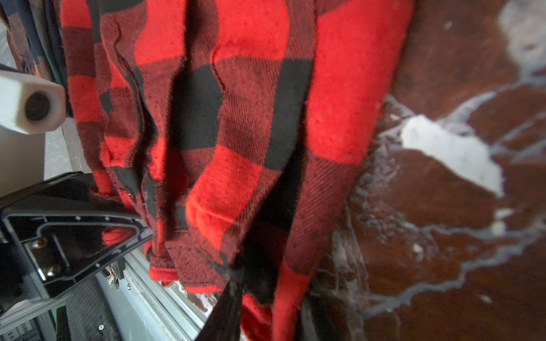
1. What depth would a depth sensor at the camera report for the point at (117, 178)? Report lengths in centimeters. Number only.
14.4
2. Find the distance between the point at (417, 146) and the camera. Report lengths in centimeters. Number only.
5.8
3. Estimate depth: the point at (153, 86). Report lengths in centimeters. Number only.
10.5
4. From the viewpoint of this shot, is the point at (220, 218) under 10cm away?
yes
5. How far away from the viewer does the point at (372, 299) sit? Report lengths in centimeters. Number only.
7.5
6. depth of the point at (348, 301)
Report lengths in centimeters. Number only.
8.2
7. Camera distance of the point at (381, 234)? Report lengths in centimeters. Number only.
6.9
